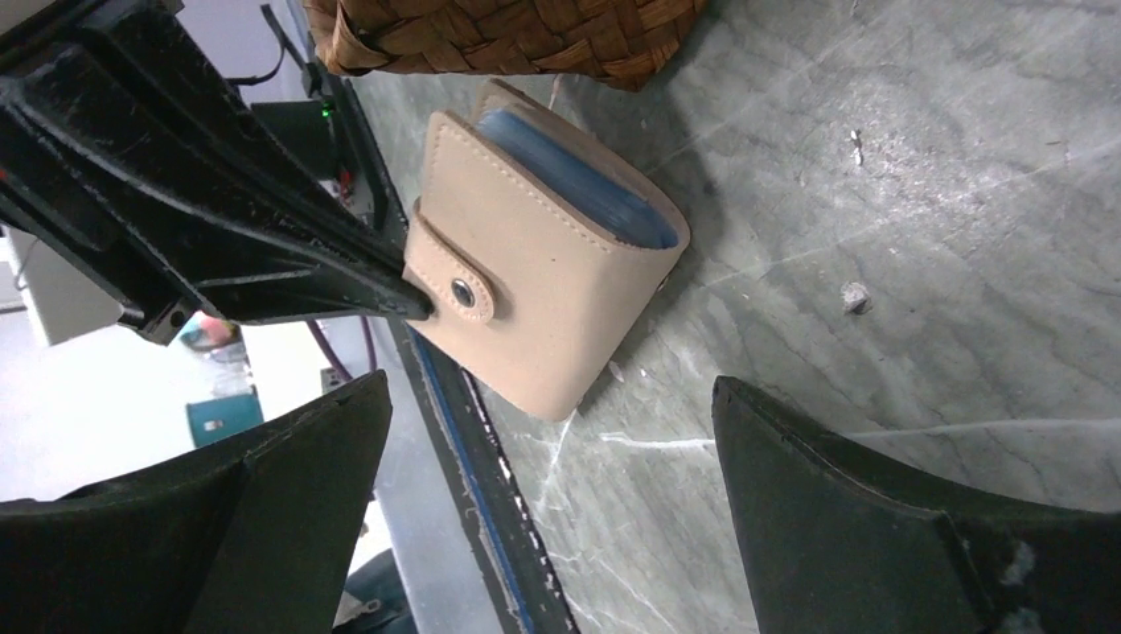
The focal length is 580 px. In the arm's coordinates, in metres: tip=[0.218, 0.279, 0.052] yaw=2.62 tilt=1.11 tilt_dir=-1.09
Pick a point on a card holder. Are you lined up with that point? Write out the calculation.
Card holder: at (538, 287)
Spot straight below the gripper: (672, 352)
Error right in the image ≈ -0.020 m
Error up in the image ≈ 0.019 m
Image right, in the arm's axes = (cos(yaw), sin(yaw)) = (cos(2.62), sin(2.62)) = (-0.867, 0.498)
Image up, in the arm's axes = (-sin(yaw), cos(yaw)) = (-0.498, -0.867)
Move = error right × image right + error up × image up = -0.020 × (-0.867, 0.498) + 0.019 × (-0.498, -0.867) = (0.008, -0.026) m
Target = tip + move = (0.218, 0.279) + (0.008, -0.026) = (0.226, 0.253) m
Distance to move = √(0.008² + (-0.026)²) = 0.027 m
Lined up (within 0.02 m)? 0.027 ≥ 0.02, so no
